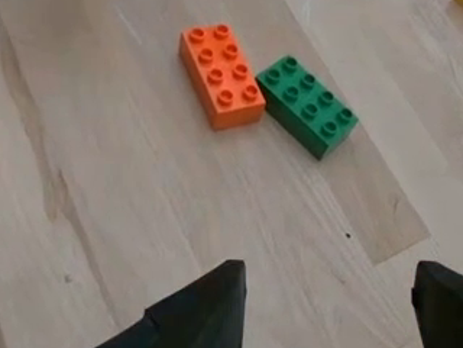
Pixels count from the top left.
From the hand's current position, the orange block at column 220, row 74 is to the left.
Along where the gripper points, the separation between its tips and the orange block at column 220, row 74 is 19.3 centimeters.
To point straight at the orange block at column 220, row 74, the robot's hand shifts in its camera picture up.
